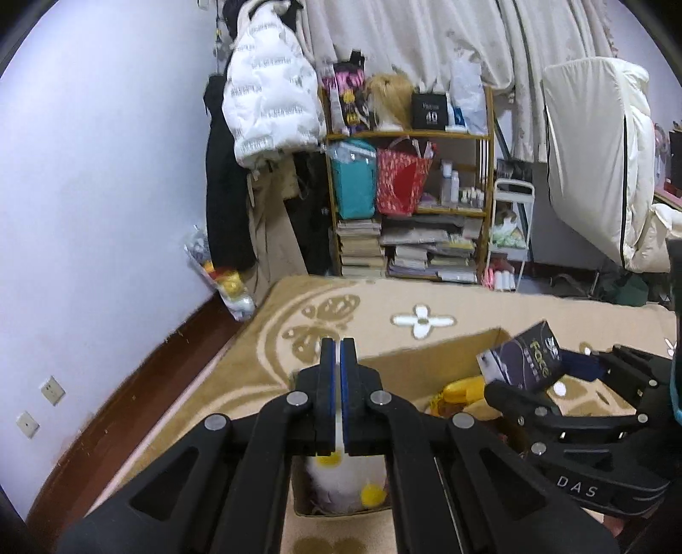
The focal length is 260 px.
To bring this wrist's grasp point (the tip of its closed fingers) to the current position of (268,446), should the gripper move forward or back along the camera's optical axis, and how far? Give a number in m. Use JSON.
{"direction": "back", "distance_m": 0.074}

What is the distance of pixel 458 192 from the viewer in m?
1.06

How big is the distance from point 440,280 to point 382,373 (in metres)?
1.01

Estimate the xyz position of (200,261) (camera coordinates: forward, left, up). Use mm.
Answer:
(1015, 584, 70)

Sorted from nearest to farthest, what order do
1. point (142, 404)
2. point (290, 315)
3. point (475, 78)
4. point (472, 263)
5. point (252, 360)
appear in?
point (252, 360), point (290, 315), point (475, 78), point (142, 404), point (472, 263)

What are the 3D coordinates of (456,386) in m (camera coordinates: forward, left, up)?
(0.256, -0.134, -0.121)

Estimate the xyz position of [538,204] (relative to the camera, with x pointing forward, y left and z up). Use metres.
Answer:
(1.014, -1.031, 0.375)

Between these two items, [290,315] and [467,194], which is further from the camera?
[467,194]

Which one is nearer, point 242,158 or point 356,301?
point 356,301

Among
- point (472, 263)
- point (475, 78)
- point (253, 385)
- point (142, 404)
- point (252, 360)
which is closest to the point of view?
point (253, 385)

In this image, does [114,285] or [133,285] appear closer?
[114,285]

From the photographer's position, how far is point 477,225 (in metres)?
1.05

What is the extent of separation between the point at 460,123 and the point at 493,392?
107.1 cm

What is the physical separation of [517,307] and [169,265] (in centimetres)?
122.1

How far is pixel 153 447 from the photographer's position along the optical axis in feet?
0.85

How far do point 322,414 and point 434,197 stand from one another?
120.5cm

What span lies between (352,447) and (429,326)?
0.41m

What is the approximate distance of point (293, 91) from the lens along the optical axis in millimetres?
695

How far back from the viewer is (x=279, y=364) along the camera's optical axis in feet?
1.35

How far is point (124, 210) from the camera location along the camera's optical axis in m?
0.73

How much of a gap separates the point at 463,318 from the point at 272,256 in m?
0.90

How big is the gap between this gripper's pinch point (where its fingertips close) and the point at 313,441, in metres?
0.07

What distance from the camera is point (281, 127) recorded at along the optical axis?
694mm

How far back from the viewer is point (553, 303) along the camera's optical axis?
1.433ft

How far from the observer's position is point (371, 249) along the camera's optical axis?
1162 millimetres

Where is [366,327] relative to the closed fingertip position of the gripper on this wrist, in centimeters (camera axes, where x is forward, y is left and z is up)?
(32.7, -5.2, -5.1)

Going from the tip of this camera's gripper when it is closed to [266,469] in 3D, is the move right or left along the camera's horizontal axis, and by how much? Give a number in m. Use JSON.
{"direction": "left", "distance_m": 0.017}
